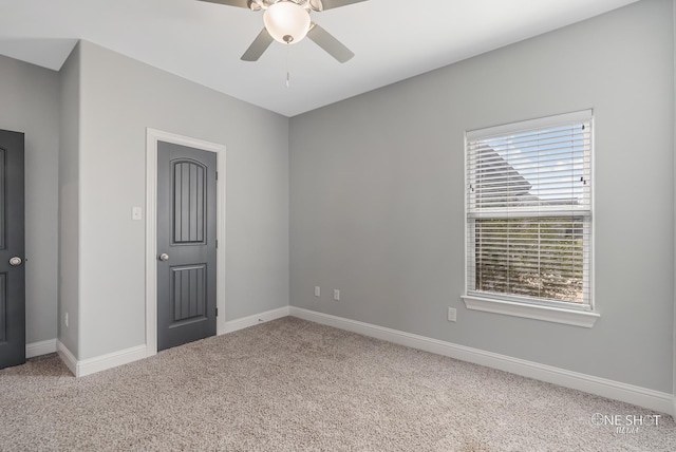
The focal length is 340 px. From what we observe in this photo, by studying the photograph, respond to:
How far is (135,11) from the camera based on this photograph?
90.7 inches

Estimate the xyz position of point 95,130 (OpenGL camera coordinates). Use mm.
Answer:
(-1953, 770, -2732)

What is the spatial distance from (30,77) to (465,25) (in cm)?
368

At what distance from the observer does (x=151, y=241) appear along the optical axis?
3.09 meters

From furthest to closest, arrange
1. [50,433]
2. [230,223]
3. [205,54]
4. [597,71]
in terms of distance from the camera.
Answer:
1. [230,223]
2. [205,54]
3. [597,71]
4. [50,433]

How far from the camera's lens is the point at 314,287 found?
4.19 m

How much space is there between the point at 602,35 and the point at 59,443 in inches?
164

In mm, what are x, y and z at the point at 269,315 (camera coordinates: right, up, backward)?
(-843, -1104, -4195)

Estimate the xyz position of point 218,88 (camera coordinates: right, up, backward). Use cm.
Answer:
(-126, 145, -357)

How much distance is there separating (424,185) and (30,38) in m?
3.40

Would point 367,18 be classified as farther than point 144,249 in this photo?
No

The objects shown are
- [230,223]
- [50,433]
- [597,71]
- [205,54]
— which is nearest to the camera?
[50,433]

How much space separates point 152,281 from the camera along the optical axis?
3.11m

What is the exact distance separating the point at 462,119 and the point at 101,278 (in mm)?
3315

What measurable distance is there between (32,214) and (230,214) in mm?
1702

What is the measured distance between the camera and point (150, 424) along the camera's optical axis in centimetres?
202

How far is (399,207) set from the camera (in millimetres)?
3383

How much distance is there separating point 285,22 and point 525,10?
65.9 inches

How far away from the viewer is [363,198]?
12.1 feet

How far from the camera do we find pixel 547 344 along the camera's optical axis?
101 inches

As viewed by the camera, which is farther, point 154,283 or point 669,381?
point 154,283

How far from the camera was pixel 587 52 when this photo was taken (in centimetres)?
238

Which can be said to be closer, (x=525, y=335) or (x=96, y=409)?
(x=96, y=409)
